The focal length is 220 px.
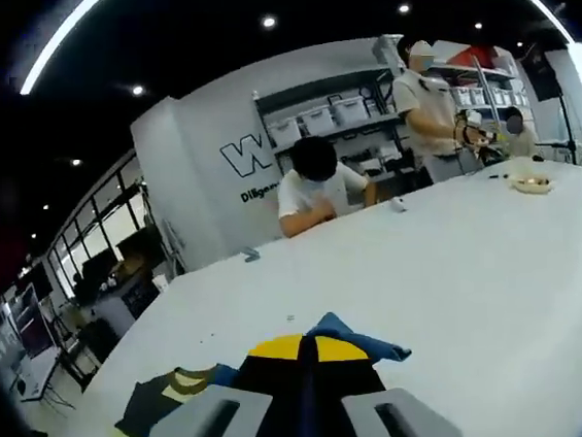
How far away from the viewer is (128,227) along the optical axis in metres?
3.140

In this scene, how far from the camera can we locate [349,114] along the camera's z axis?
1926mm

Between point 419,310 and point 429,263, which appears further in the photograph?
point 429,263

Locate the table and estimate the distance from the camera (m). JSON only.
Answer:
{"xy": [454, 277], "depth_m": 0.318}

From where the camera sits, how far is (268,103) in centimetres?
209.6

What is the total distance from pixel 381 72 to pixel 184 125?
252.4cm

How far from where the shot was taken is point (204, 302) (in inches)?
25.25

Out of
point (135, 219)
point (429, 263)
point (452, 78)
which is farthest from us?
point (135, 219)

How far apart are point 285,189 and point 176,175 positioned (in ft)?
6.230

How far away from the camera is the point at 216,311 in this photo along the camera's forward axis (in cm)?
55.2

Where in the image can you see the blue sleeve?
(362, 341)

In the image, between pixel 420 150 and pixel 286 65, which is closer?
pixel 420 150

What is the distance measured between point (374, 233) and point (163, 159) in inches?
103.13

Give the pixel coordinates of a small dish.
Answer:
(533, 183)

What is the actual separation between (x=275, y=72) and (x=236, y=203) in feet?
5.885

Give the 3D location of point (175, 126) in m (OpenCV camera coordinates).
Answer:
(-1.436, -1.170, 2.260)

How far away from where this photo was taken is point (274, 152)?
1.988 m

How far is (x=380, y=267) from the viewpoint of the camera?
0.472 m

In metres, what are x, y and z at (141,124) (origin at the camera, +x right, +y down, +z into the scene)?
(-2.011, -1.309, 2.217)

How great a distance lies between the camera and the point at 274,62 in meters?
2.308
